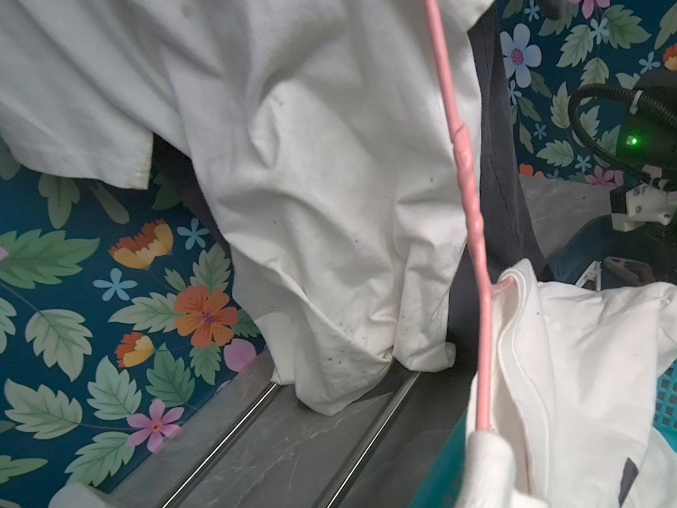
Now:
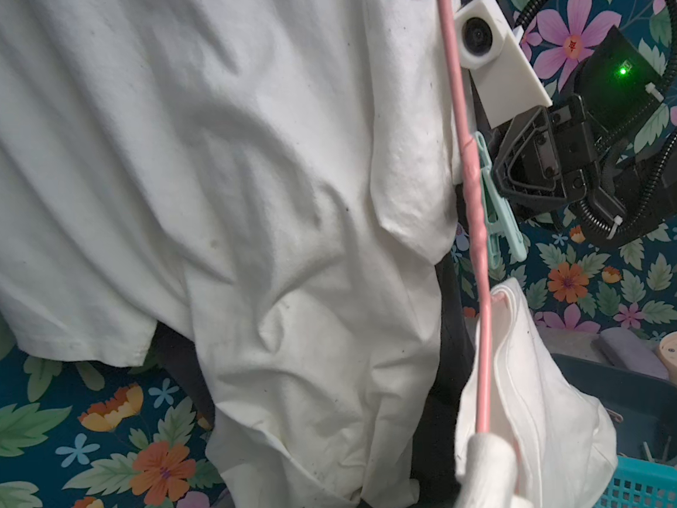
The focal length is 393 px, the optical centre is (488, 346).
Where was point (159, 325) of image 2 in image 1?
[155, 138]
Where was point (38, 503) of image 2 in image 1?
[87, 332]
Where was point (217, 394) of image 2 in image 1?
[223, 223]
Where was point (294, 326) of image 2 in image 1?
[292, 132]
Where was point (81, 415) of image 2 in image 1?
[111, 249]
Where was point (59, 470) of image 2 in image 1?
[101, 303]
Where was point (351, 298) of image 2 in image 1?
[363, 98]
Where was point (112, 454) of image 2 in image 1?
[151, 293]
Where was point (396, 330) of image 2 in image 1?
[421, 146]
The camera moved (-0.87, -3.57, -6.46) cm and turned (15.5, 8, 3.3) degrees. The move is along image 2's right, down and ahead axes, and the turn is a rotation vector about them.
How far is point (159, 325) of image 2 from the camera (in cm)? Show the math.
Match in image 1: (155, 138)
Lens distortion: small, but non-square pixels can throw off triangulation
Depth by eye ≈ 37.9 cm
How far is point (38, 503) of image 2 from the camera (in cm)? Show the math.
Match in image 1: (87, 332)
Lens distortion: small, but non-square pixels can throw off triangulation
Depth by eye ≈ 39.3 cm
